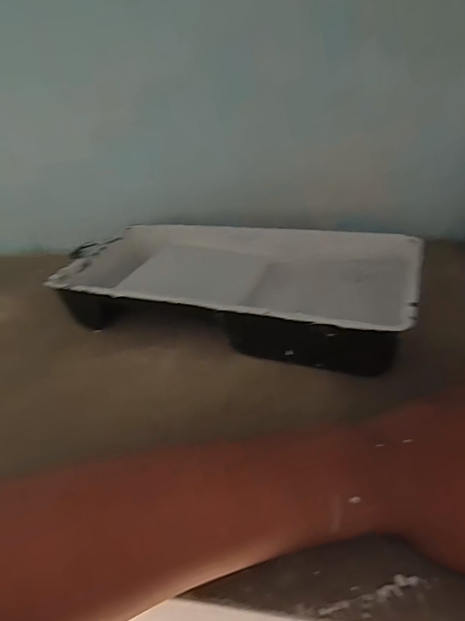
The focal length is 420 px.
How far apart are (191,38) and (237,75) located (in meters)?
0.077

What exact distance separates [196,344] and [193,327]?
30mm

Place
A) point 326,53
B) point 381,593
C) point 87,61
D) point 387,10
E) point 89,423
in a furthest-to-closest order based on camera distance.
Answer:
point 87,61, point 326,53, point 387,10, point 89,423, point 381,593

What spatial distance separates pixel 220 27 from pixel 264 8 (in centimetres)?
6.1

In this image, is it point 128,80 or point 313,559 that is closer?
point 313,559

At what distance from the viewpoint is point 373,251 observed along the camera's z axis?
1.314 ft

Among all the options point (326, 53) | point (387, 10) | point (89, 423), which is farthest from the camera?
point (326, 53)

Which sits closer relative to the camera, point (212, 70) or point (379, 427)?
point (379, 427)

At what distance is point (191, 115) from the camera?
1.933 feet

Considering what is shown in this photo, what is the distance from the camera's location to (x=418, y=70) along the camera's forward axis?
1.430ft

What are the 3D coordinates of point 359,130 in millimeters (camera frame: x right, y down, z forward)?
(154, -217, 506)

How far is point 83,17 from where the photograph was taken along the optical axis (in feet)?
1.780

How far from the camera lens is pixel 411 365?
30.8cm

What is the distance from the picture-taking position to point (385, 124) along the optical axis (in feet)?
1.577

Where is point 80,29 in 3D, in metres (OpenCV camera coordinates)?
(-0.198, -0.366, 0.545)

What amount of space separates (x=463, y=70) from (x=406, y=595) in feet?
1.436

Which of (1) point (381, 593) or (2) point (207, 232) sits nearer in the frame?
(1) point (381, 593)

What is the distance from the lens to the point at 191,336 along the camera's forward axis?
38.5cm

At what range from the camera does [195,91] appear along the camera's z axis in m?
0.578

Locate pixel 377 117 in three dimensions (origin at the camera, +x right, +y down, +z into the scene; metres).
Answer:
(0.168, -0.224, 0.485)

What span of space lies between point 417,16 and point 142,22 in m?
0.340

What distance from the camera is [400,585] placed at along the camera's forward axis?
0.204m

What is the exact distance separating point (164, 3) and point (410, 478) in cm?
61.2
